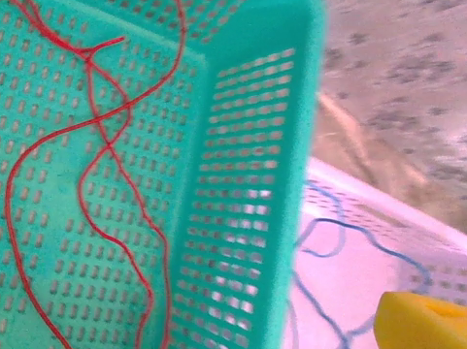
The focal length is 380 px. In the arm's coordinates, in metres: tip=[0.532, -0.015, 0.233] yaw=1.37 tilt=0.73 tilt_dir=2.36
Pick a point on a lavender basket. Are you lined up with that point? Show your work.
Lavender basket: at (407, 237)
Where the gripper would land if lowered straight down: (59, 255)
Gap right in the image ≈ 0.336 m
Gap up in the image ≈ 0.008 m
Image right, in the arm's axes = (cos(yaw), sin(yaw)) = (cos(1.37), sin(1.37)) = (0.199, 0.980)
Image up, in the arm's axes = (-sin(yaw), cos(yaw)) = (-0.980, 0.199)
Move = gap right × image right + gap up × image up = 0.336 × (0.199, 0.980) + 0.008 × (-0.980, 0.199) = (0.059, 0.331) m
New position = tip + move = (0.532, -0.015) + (0.059, 0.331) = (0.591, 0.316) m
Length of the move = √(0.059² + 0.331²) = 0.336 m
Lined up (within 0.02 m)? 0.336 ≥ 0.02, so no
